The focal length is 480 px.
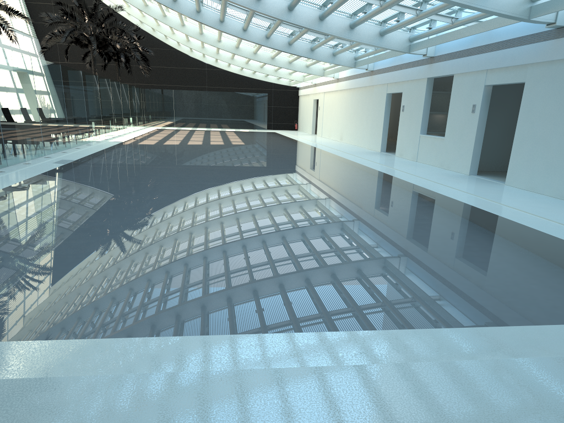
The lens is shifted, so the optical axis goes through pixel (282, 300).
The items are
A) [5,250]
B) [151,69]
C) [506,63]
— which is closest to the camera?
[5,250]

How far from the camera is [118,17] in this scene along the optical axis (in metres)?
34.5

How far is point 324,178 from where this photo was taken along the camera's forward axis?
11.8 m

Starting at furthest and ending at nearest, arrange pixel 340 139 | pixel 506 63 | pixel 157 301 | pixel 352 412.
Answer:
pixel 340 139
pixel 506 63
pixel 157 301
pixel 352 412

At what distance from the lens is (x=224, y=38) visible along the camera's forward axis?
24.8m

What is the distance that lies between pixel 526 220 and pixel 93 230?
21.5 feet

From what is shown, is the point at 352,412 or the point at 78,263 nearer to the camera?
the point at 352,412

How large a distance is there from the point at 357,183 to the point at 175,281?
25.5 feet

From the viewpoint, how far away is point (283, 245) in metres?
5.84

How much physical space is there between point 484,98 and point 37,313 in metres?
12.5

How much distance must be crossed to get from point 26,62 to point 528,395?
583 inches

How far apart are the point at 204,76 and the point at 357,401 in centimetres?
3886

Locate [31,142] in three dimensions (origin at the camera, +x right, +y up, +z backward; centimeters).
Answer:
(-687, 433, -1318)

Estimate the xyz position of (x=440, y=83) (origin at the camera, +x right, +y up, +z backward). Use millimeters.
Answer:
(5682, 7775, -17172)

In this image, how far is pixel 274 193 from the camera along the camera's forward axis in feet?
31.3

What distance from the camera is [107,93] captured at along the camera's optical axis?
23.0 metres

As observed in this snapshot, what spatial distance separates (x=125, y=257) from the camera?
5.18 m

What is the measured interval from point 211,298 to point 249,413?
1.78m

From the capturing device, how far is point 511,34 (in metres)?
11.1

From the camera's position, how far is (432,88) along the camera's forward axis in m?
15.7

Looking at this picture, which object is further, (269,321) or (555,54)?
(555,54)

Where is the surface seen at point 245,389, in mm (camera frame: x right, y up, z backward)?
(-206, -504, -2741)

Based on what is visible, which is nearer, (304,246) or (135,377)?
(135,377)
